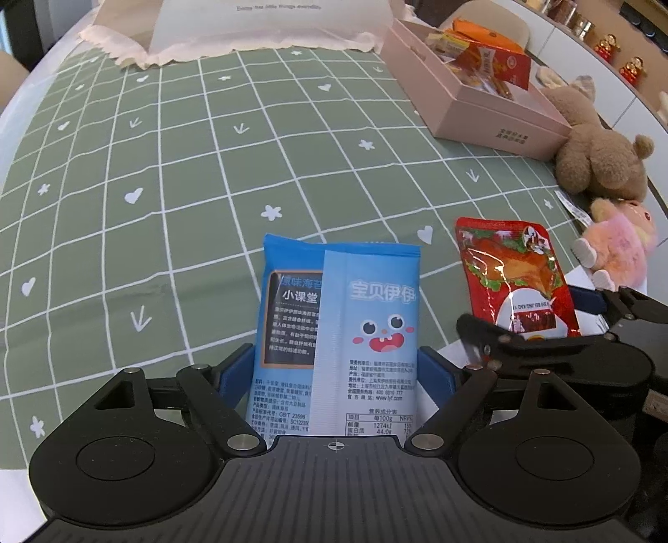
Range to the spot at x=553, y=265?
8.1 inches.

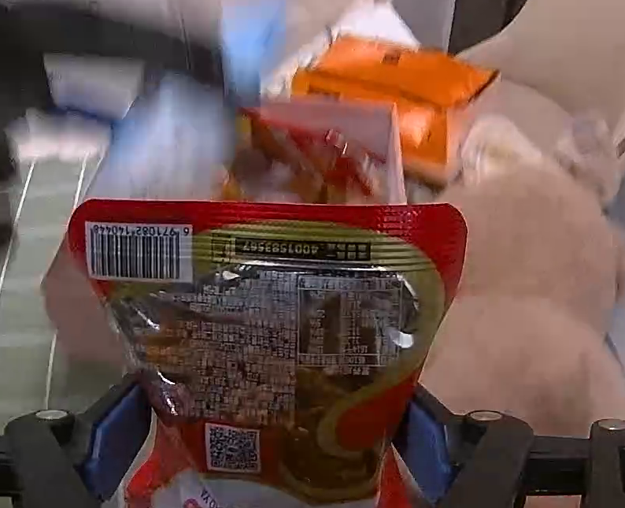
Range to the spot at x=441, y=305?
3.8 inches.

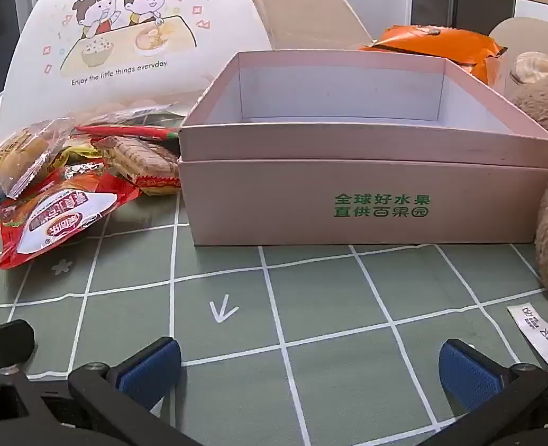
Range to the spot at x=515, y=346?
5.6 inches.

